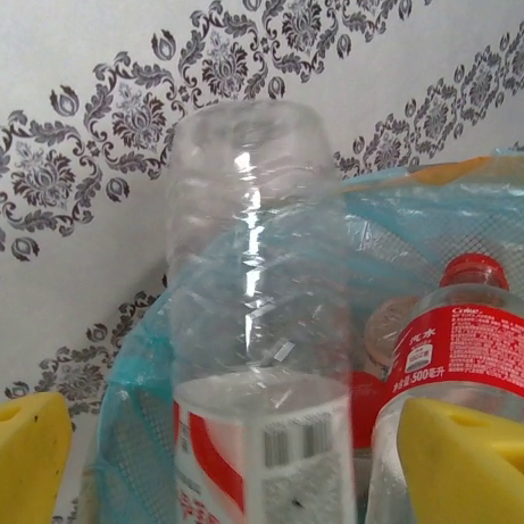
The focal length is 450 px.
[request] How far forward is the bottle @ [476, 348], measured from the fingertips along where the gripper points in centimetres?
[reply] 5 cm
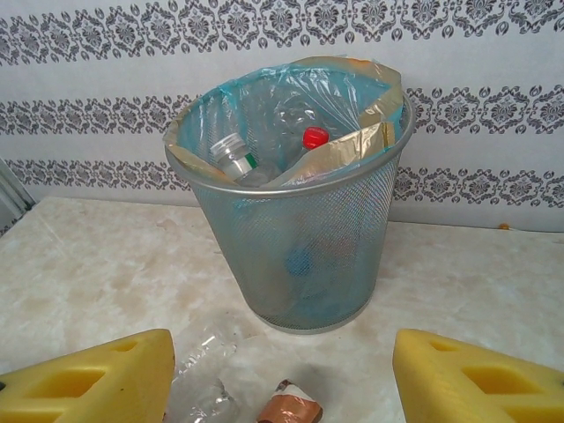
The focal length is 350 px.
[request] How far forward is the bottle @ [232, 154], measured from the fingertips along where the gripper points in centimetres?
[reply] 33 cm
